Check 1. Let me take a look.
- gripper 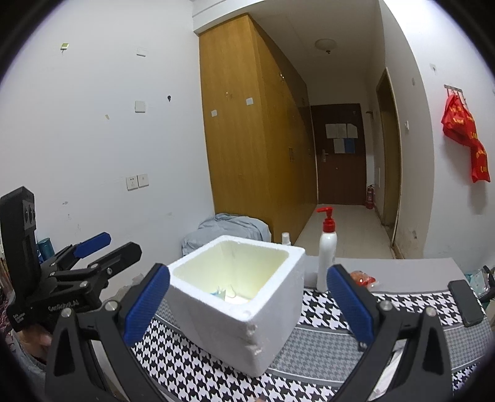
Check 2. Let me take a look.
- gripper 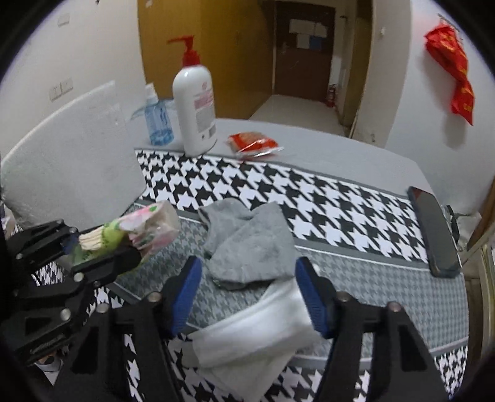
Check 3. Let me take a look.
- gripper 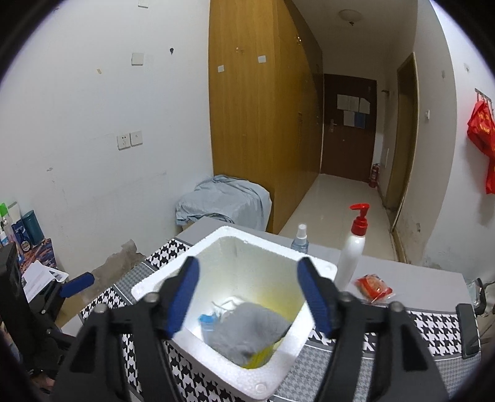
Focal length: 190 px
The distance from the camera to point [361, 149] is 299 centimeters.
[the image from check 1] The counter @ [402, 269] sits 38 centimeters from the camera.
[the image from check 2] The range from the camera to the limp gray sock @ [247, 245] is 17 centimeters.
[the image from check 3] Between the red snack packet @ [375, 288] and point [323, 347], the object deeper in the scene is the red snack packet @ [375, 288].
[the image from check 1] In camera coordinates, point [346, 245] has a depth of 202 centimeters.
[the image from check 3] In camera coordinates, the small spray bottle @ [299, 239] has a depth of 36 centimeters.
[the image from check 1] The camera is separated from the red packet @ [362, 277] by 37 centimeters.
